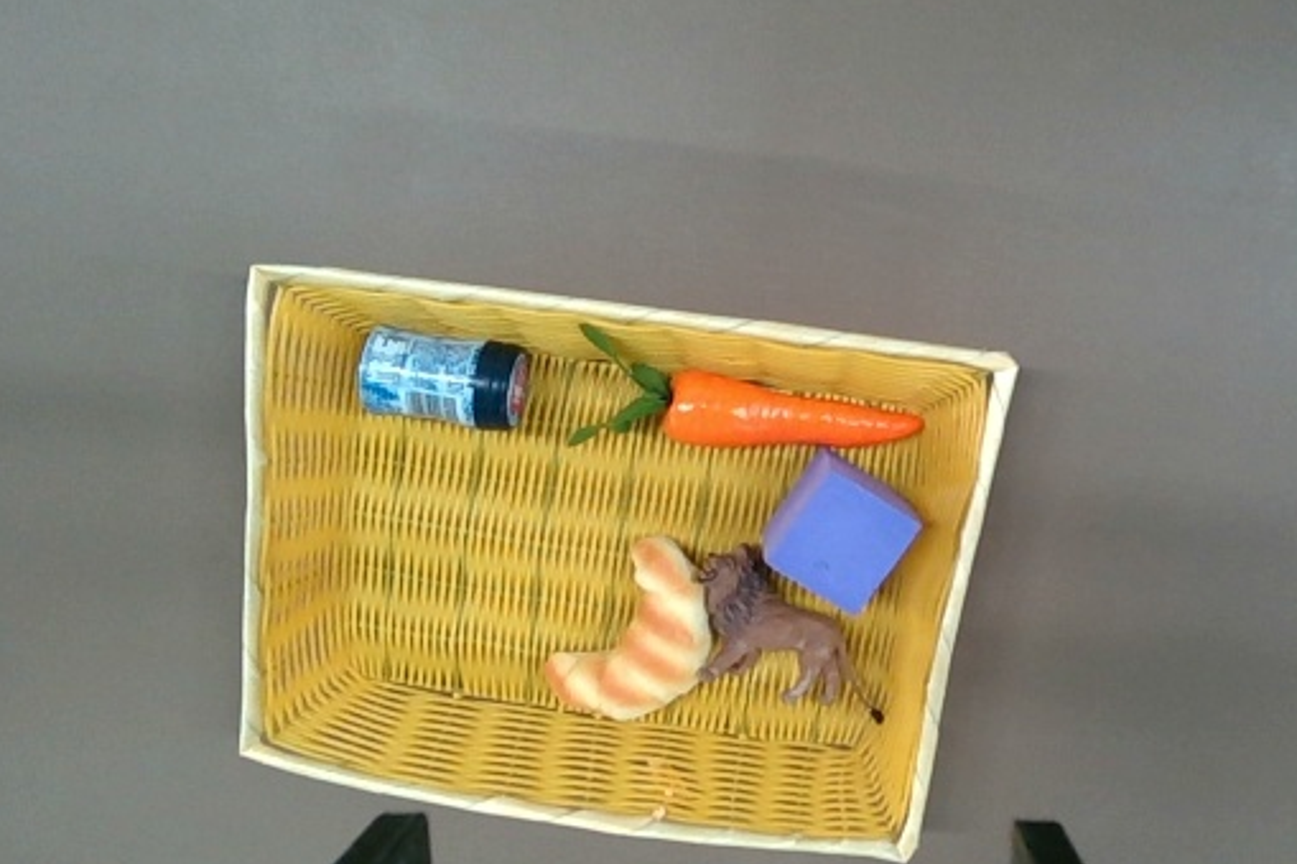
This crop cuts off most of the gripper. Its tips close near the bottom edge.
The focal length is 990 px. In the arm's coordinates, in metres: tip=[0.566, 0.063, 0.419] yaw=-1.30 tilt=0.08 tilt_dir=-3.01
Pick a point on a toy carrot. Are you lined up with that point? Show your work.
Toy carrot: pixel (768, 414)
Where the gripper would land: (777, 449)
Gap right in the picture ~ -0.005 m
Gap up in the picture ~ 0.021 m
Picture right, in the arm's axes = (cos(yaw), sin(yaw)) = (cos(-1.30), sin(-1.30)) = (0.267, -0.964)
Picture up, in the arm's axes = (-sin(yaw), cos(yaw)) = (0.964, 0.267)
Move = gap right * picture right + gap up * picture up = -0.005 * (0.267, -0.964) + 0.021 * (0.964, 0.267) = (0.019, 0.010) m
New position = tip + move = (0.566, 0.063) + (0.019, 0.010) = (0.585, 0.073) m
Length of the move = sqrt(0.019**2 + 0.010**2) = 0.021 m
Lined up (within 0.02 m)? 0.021 >= 0.02, so no
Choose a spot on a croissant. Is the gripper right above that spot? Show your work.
Croissant: pixel (640, 630)
Where the gripper would land: (777, 449)
Gap right in the picture ~ -0.081 m
Gap up in the picture ~ -0.105 m
Picture right, in the arm's axes = (cos(yaw), sin(yaw)) = (cos(-1.30), sin(-1.30)) = (0.267, -0.964)
Picture up, in the arm's axes = (-sin(yaw), cos(yaw)) = (0.964, 0.267)
Move = gap right * picture right + gap up * picture up = -0.081 * (0.267, -0.964) + (-0.105) * (0.964, 0.267) = (-0.123, 0.050) m
New position = tip + move = (0.566, 0.063) + (-0.123, 0.050) = (0.443, 0.113) m
Length of the move = sqrt((-0.123)**2 + 0.050**2) = 0.133 m
Lined up (within 0.02 m)? 0.133 >= 0.02, so no
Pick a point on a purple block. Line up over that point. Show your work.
Purple block: pixel (842, 528)
Where the gripper would land: (777, 449)
Gap right in the picture ~ 0.034 m
Gap up in the picture ~ -0.038 m
Picture right, in the arm's axes = (cos(yaw), sin(yaw)) = (cos(-1.30), sin(-1.30)) = (0.267, -0.964)
Picture up, in the arm's axes = (-sin(yaw), cos(yaw)) = (0.964, 0.267)
Move = gap right * picture right + gap up * picture up = 0.034 * (0.267, -0.964) + (-0.038) * (0.964, 0.267) = (-0.028, -0.043) m
New position = tip + move = (0.566, 0.063) + (-0.028, -0.043) = (0.538, 0.020) m
Length of the move = sqrt((-0.028)**2 + (-0.043)**2) = 0.051 m
Already lined up (within 0.02 m)? 0.051 >= 0.02, so no
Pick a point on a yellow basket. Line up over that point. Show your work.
Yellow basket: pixel (587, 811)
Where the gripper would land: (777, 449)
Gap right in the picture ~ -0.112 m
Gap up in the picture ~ -0.202 m
Picture right, in the arm's axes = (cos(yaw), sin(yaw)) = (cos(-1.30), sin(-1.30)) = (0.267, -0.964)
Picture up, in the arm's axes = (-sin(yaw), cos(yaw)) = (0.964, 0.267)
Move = gap right * picture right + gap up * picture up = -0.112 * (0.267, -0.964) + (-0.202) * (0.964, 0.267) = (-0.225, 0.054) m
New position = tip + move = (0.566, 0.063) + (-0.225, 0.054) = (0.341, 0.117) m
Length of the move = sqrt((-0.225)**2 + 0.054**2) = 0.231 m
Already lined up (within 0.02 m)? 0.231 >= 0.02, so no
